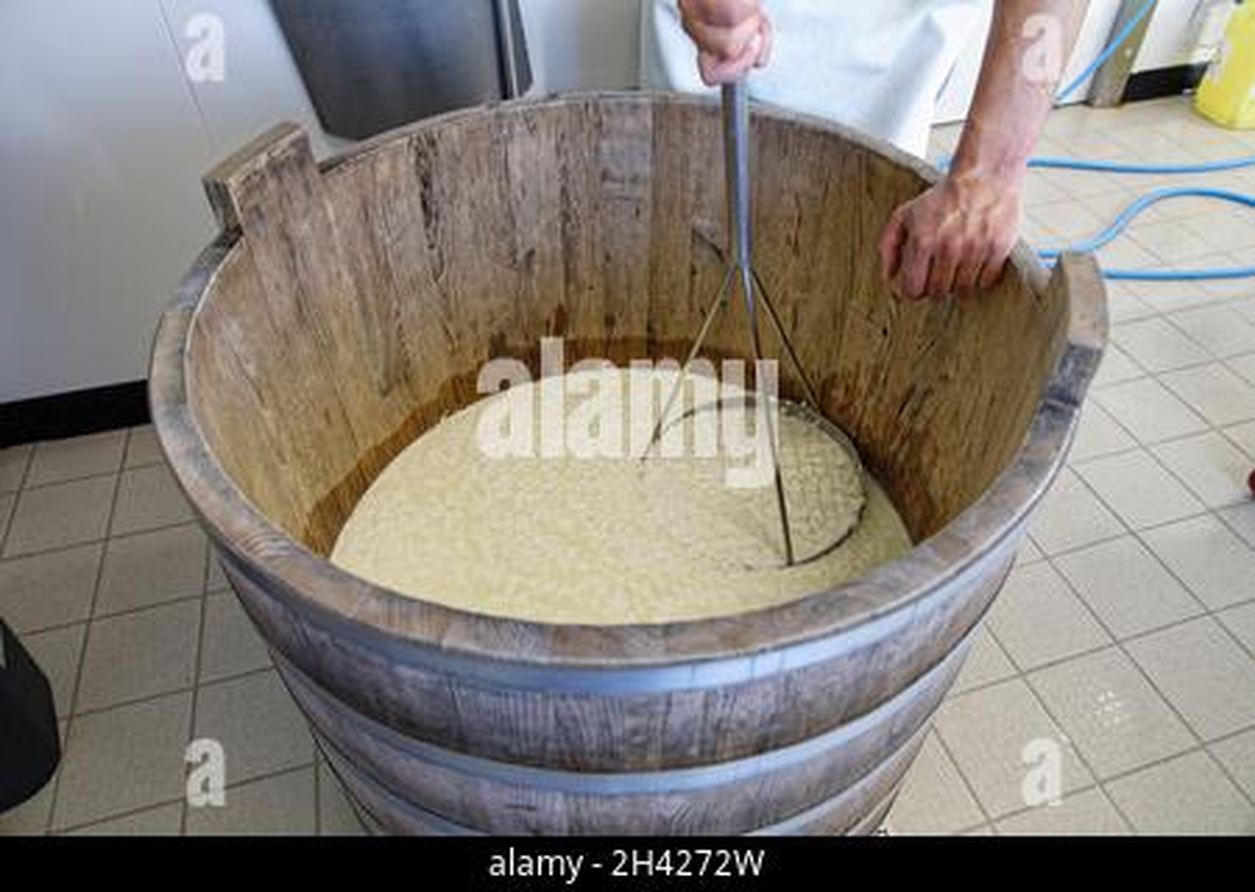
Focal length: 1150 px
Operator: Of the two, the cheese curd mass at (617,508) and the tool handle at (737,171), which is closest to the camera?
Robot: The tool handle.
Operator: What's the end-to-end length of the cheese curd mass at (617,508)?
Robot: 0.78 m.
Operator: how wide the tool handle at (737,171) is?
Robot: 0.03 m.
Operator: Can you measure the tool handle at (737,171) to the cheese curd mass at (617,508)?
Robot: 0.51 m.
